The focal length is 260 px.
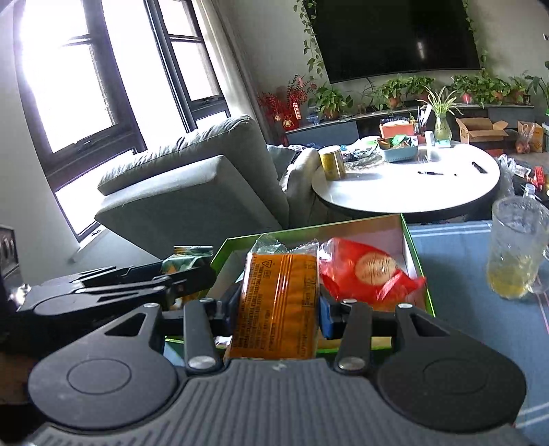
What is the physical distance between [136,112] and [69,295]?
5.358 ft

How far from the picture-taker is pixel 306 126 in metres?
2.252

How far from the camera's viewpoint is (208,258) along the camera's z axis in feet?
0.661

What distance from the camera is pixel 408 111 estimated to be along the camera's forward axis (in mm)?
1817

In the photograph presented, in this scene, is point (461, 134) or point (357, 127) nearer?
point (461, 134)

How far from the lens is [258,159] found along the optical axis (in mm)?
628

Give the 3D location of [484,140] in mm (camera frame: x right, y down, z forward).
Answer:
(1640, -694, 1427)

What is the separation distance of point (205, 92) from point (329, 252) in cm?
225.2

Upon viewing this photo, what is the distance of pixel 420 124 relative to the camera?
40.37 inches

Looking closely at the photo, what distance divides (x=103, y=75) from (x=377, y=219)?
1593mm

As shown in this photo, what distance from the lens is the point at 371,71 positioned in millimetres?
1944

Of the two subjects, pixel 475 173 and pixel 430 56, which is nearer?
pixel 475 173

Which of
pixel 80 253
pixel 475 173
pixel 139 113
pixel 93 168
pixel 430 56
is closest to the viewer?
pixel 475 173

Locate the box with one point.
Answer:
[416, 261]

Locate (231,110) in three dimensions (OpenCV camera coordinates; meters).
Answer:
(-0.423, -1.096, 2.179)

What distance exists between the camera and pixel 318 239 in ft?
1.215

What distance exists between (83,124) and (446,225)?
5.105 ft

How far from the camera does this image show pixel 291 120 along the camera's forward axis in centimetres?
230.8

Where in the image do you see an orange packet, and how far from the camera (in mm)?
(278, 305), 115 mm
